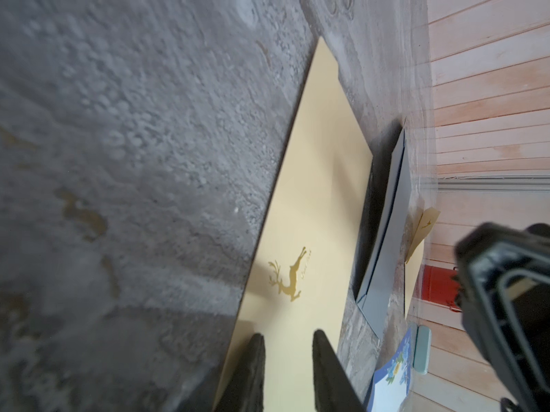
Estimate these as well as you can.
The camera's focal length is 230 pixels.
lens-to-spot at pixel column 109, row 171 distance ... 5.6 cm
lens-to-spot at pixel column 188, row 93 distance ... 6.9 cm
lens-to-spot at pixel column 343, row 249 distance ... 16.0 cm
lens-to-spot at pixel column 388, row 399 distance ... 27.9 cm
